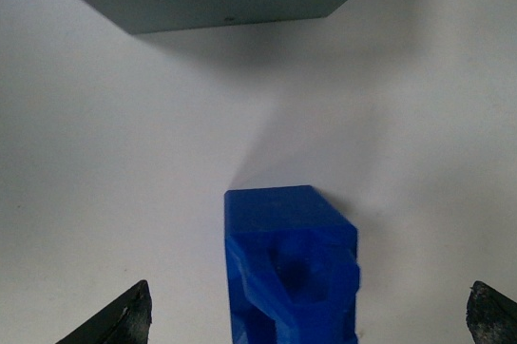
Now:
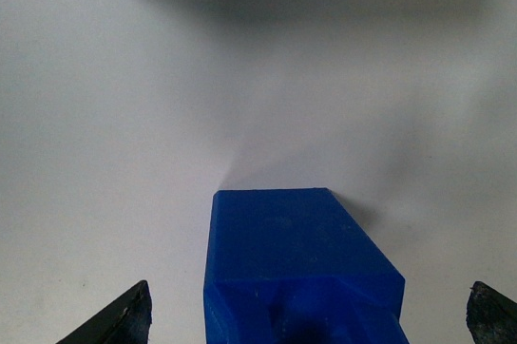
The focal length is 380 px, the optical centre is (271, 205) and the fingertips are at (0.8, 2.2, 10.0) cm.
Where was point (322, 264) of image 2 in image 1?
[301, 222]
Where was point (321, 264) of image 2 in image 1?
[300, 222]
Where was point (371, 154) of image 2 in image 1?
[343, 157]
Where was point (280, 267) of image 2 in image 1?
[273, 225]
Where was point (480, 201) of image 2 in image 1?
[432, 191]
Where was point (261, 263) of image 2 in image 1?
[261, 223]
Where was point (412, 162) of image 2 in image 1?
[375, 162]
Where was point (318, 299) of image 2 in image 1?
[299, 243]
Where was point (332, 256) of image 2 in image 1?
[308, 219]
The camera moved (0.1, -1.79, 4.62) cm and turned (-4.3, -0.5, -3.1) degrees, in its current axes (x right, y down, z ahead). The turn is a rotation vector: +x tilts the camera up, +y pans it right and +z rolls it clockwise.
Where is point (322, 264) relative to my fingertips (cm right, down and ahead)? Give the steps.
In image 1: (301, 222)
Lens distortion: small
Corrected for the turn = (301, 222) rotated by (4.3, 0.5, 3.1) degrees = (304, 195)
Disparity in y = 195 − 264 = -69 px
Pixels from centre = 195 − 205 = -10 px
Depth = (focal length × move down − pixels from centre × move ahead) / disparity = (380 × (-1.79) − (-10) × 4.62) / (-69) = (-680.2 − (-46.2)) / (-69) = -634 / (-69) = 9.2 cm
Right of the camera = (x − centre x) × depth / focal length = (322 − 271) × 9.2 / 380 = 1.2 cm
Down from the camera = (y − centre y) × depth / focal length = (264 − 205) × 9.2 / 380 = 1.4 cm
Offset = (right, down, depth) − fingertips = (1.2, 1.4, 9.2) − (0.8, 2.2, 10.0) = (0.4, -0.8, -0.8) cm
Is that point where the fingertips would close? maybe
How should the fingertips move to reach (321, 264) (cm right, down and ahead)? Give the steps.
In image 1: (300, 222)
Lens distortion: small
Corrected for the turn = (300, 222) rotated by (4.3, 0.5, 3.1) degrees = (303, 195)
Disparity in y = 195 − 264 = -69 px
Pixels from centre = 195 − 205 = -10 px
Depth = (focal length × move down − pixels from centre × move ahead) / disparity = (380 × (-1.79) − (-10) × 4.62) / (-69) = (-680.2 − (-46.2)) / (-69) = -634 / (-69) = 9.2 cm
Right of the camera = (x − centre x) × depth / focal length = (321 − 271) × 9.2 / 380 = 1.2 cm
Down from the camera = (y − centre y) × depth / focal length = (264 − 205) × 9.2 / 380 = 1.4 cm
Offset = (right, down, depth) − fingertips = (1.2, 1.4, 9.2) − (0.8, 2.2, 10.0) = (0.4, -0.8, -0.8) cm
Is that point where the fingertips would close? maybe
